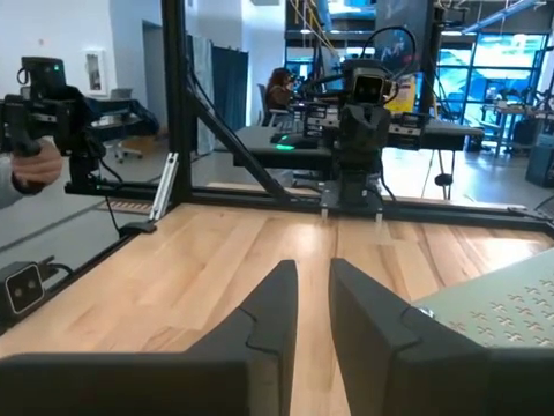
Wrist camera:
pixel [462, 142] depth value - 44.4 in
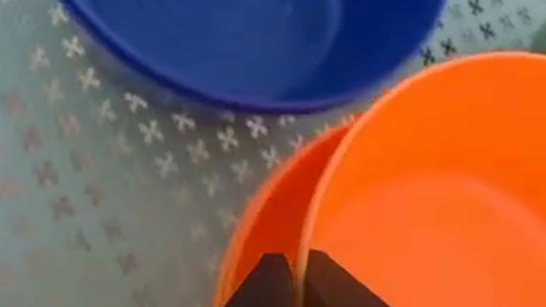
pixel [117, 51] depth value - 5.4 in
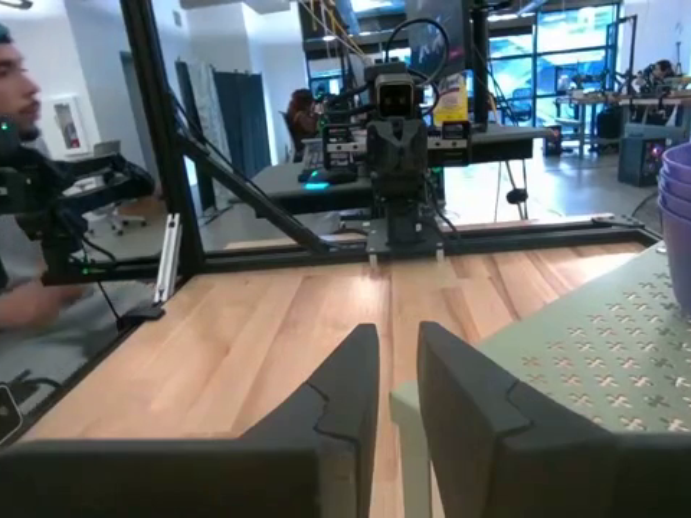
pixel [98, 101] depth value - 177.9 in
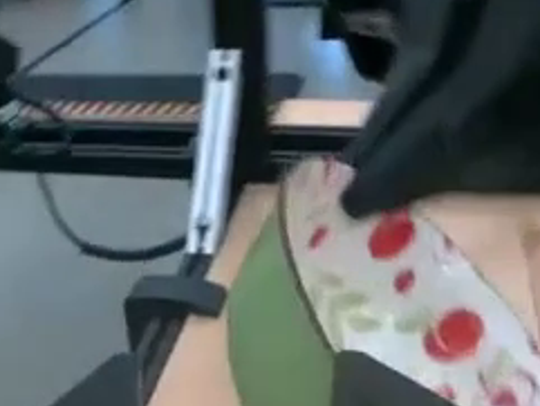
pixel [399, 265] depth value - 9.0 in
